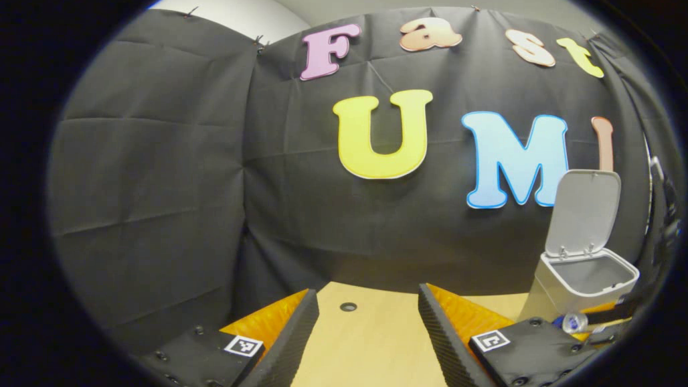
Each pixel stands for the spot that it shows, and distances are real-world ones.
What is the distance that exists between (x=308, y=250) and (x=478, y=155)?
729 mm

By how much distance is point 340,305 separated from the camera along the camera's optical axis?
0.636m

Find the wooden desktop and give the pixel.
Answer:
[364,371]

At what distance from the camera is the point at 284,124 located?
816 mm

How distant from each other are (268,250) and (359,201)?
21.13 inches

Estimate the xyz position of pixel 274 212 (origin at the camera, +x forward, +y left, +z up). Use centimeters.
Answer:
(88.3, 30.2, -9.2)

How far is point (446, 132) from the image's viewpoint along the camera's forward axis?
569 mm

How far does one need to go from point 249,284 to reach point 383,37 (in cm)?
137.0

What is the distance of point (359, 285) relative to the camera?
0.760 metres

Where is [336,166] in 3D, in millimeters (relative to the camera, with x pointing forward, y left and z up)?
(734, 25, 106)

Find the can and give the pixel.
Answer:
(571, 322)

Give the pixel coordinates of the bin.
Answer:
(555,297)

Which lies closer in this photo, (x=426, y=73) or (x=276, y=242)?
(x=426, y=73)

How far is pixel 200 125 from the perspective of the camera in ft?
2.331

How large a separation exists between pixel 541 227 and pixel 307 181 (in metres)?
0.843

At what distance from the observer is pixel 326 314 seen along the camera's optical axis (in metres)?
0.586

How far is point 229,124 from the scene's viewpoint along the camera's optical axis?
0.853m

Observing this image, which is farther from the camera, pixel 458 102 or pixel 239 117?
pixel 239 117

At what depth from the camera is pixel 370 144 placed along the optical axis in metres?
0.675

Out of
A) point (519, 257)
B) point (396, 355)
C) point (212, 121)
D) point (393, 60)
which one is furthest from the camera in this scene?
point (212, 121)
